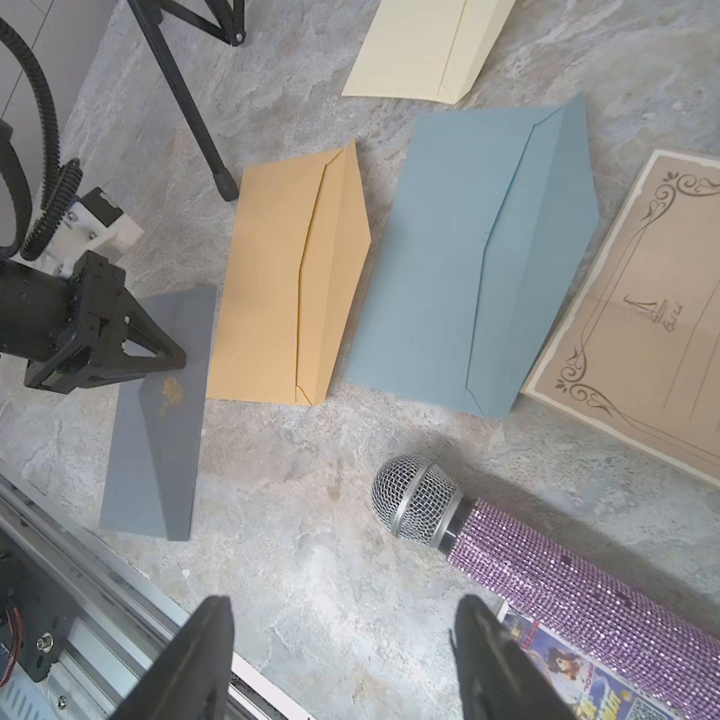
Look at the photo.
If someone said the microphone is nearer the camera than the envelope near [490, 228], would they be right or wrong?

right

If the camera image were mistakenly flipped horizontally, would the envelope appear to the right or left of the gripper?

left

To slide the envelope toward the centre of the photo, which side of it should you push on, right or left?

right

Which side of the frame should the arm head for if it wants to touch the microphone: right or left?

right

